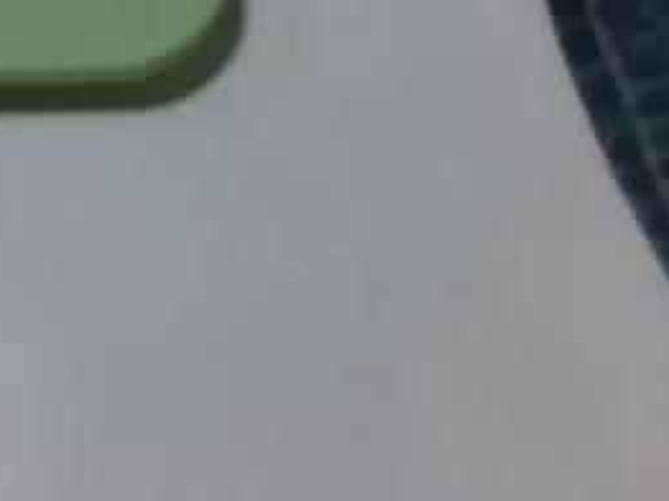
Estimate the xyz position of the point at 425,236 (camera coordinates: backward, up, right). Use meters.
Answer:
(-0.359, 0.003, 0.020)

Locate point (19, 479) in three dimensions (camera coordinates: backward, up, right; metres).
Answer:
(-0.320, -0.047, -0.065)

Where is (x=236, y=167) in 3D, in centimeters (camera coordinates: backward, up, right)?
(-35.9, 1.9, -2.2)

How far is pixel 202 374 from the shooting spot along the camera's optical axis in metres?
0.34

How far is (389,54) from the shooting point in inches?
14.93

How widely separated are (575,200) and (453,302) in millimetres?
41

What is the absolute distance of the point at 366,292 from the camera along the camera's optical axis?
35.0cm

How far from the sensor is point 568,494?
1.109 ft

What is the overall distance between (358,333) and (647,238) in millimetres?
73

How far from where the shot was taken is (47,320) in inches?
13.20

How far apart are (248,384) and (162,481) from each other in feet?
0.09

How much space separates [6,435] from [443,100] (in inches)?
5.15

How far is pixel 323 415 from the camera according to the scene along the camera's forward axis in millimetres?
336

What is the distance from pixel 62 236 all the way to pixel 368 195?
0.07 m

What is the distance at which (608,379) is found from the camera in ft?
1.15

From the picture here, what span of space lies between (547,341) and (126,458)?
96mm

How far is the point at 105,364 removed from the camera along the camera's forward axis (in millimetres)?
333

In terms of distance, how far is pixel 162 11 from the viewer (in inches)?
14.53
